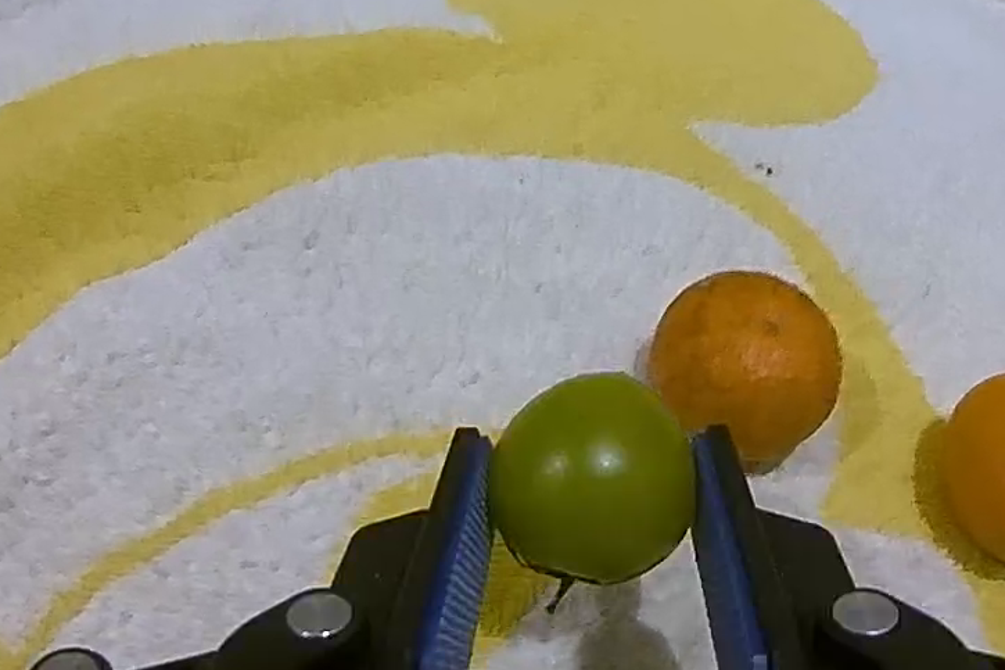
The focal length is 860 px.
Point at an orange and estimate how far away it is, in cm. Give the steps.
Position in the image: (747, 364)
Edges: (678, 294), (816, 431)
Span in the image = √((816 - 678)² + (431 - 294)²) = 194 px
True span ≈ 3.9 cm
Distance from the camera = focal length × true span / span in the image = 860 × 3.9 / 194 = 17.3 cm
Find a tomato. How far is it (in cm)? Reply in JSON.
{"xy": [593, 498], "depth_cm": 10.7}
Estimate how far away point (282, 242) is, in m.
0.19
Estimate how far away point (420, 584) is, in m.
0.08
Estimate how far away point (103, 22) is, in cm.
23.7
